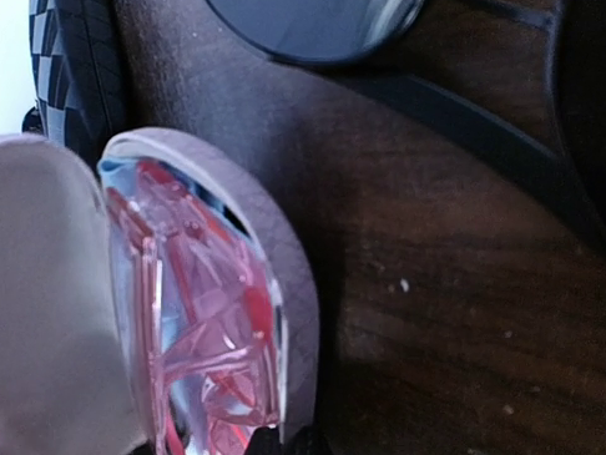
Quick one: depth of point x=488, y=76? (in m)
around 0.039 m
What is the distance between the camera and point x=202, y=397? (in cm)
around 9.5 cm
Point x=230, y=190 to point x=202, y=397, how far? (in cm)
around 5.3 cm
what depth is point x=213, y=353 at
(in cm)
around 9.1 cm
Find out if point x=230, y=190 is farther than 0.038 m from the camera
yes
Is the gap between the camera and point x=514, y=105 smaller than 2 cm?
no
